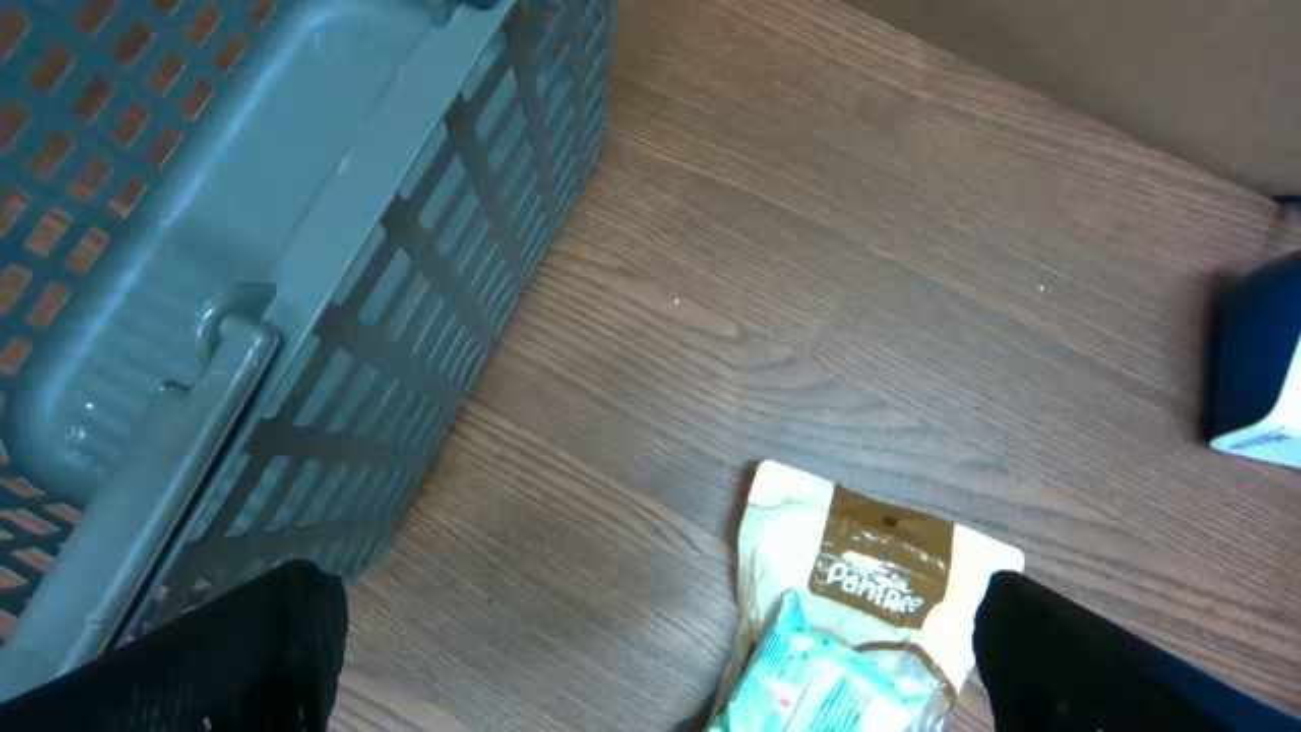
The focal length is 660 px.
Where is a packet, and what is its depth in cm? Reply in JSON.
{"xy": [864, 572], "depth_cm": 34.9}
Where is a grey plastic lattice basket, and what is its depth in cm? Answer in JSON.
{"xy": [295, 171], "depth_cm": 41.9}
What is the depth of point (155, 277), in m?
0.403
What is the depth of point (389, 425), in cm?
26.8
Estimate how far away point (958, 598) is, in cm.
34.9
